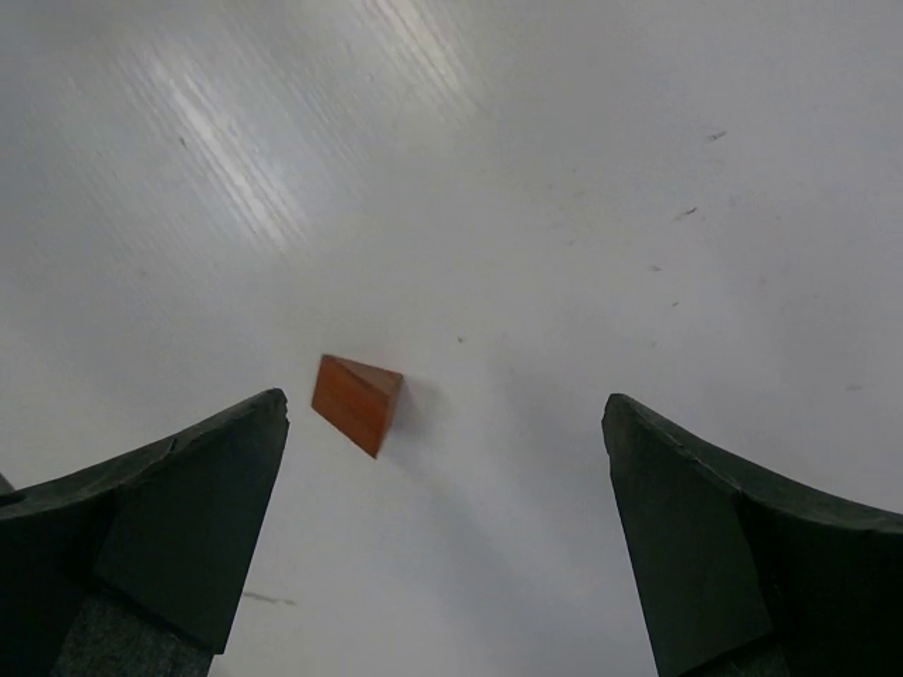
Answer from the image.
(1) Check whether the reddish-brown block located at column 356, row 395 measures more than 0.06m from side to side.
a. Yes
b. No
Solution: b
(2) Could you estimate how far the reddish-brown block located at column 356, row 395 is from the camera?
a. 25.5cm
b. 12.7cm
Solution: a
